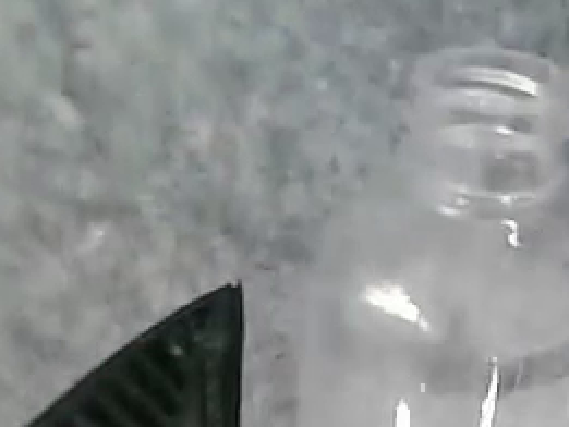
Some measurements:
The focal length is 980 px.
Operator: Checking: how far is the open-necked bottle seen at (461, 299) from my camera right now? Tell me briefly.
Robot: Depth: 5.2 in.
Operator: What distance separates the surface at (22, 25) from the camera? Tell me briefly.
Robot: Depth: 5.3 in.
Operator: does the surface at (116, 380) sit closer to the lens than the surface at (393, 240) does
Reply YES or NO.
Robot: YES
